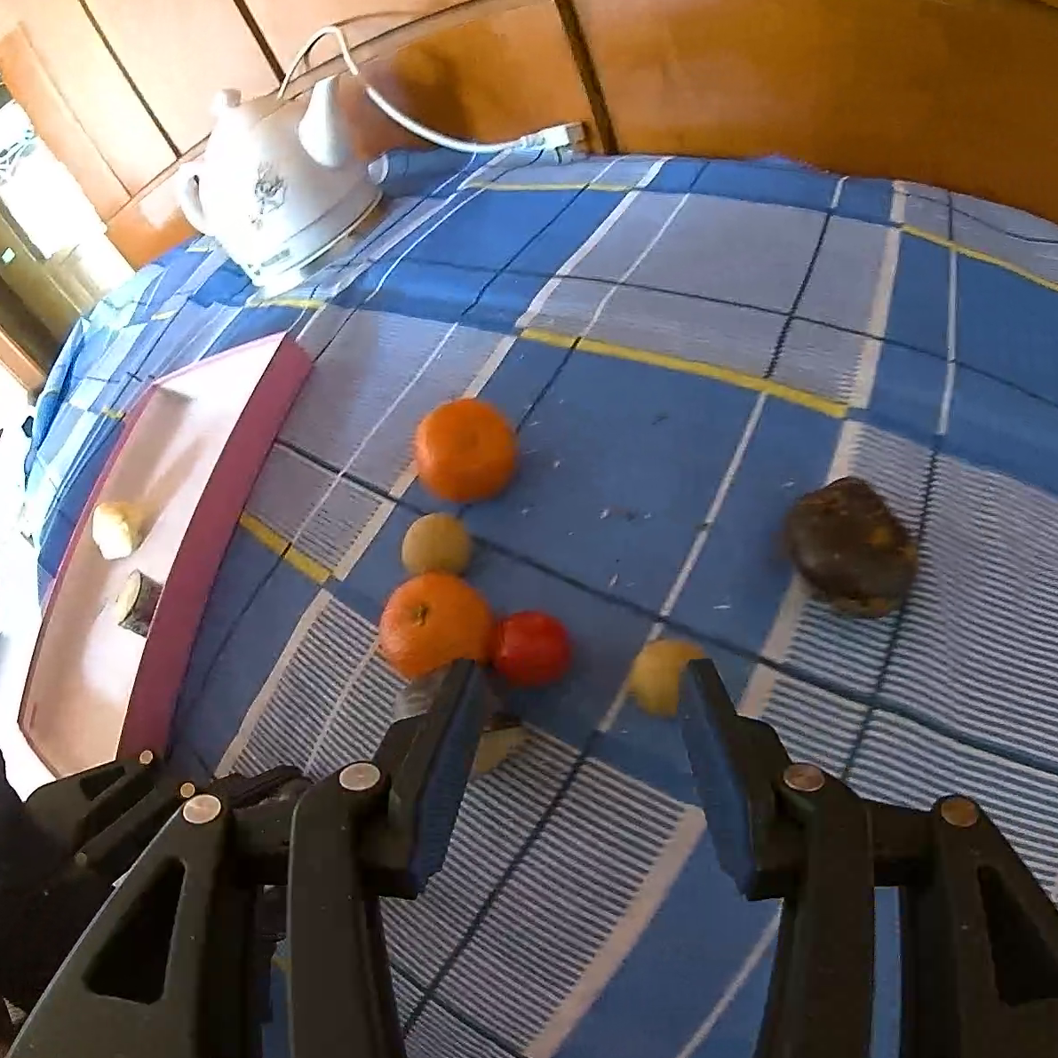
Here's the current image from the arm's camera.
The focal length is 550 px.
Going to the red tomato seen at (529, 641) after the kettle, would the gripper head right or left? right
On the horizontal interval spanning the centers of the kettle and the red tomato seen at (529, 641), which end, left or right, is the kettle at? left
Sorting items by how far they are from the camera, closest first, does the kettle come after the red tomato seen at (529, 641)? yes
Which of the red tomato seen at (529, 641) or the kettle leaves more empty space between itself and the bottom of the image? the kettle
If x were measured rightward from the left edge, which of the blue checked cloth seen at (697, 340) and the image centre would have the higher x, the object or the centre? the object
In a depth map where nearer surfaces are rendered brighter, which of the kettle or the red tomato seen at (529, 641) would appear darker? the kettle
